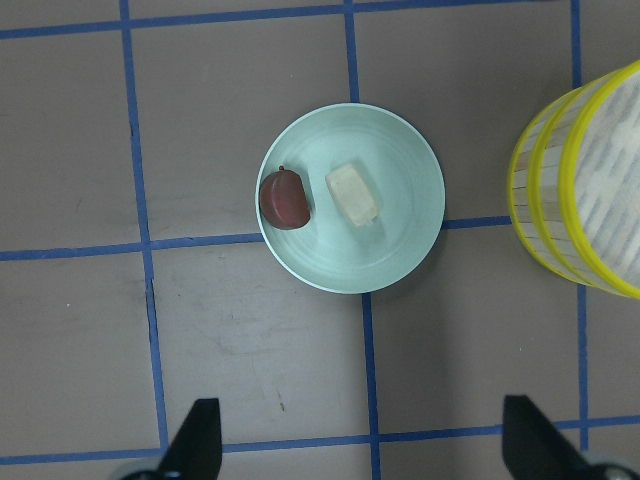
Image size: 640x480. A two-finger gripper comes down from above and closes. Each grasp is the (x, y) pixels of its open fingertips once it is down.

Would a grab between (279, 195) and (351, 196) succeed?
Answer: No

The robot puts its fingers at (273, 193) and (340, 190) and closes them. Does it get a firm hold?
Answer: No

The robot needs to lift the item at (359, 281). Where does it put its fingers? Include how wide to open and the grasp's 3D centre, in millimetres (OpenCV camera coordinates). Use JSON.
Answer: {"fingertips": [[257, 245], [316, 190]], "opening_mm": 86, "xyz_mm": [-40, -23, 497]}

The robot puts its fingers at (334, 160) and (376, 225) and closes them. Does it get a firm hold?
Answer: Yes

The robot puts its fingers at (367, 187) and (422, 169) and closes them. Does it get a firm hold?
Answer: No

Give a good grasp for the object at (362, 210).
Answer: [[327, 210], [373, 182]]

